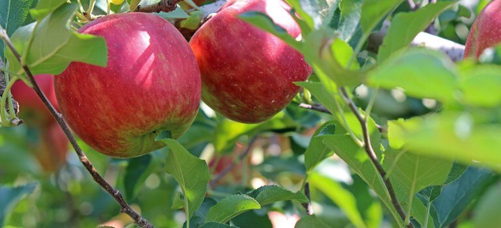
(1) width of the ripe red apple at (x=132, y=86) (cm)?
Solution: 7.9 cm.
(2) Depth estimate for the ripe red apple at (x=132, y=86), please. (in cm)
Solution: 51.0 cm.
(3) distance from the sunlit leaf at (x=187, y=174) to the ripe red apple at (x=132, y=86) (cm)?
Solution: 6.1 cm.
